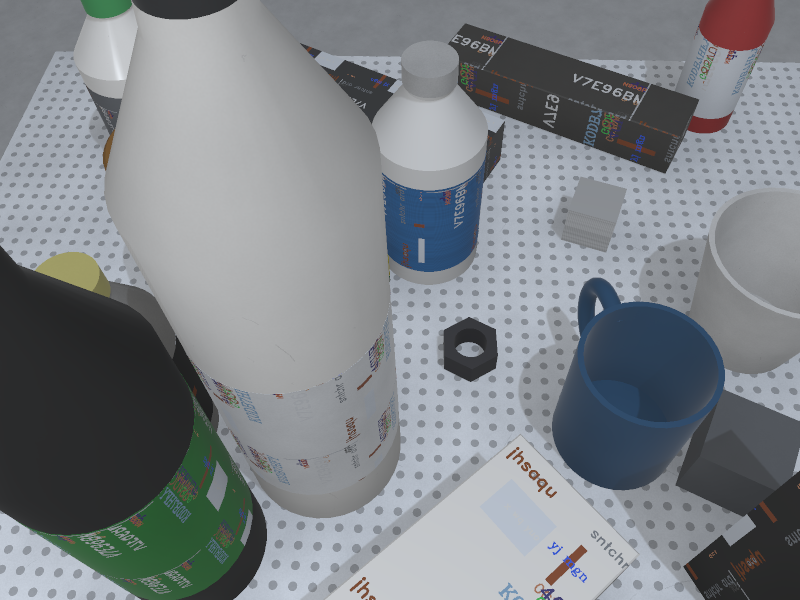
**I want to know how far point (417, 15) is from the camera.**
Around 2.003 m.

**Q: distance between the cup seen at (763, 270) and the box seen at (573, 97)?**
Around 0.181 m.

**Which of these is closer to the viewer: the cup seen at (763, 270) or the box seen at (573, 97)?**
The cup.

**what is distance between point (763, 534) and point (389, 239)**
Around 0.266 m.

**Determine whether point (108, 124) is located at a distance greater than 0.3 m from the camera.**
Yep.

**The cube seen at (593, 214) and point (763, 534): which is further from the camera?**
The cube seen at (593, 214).

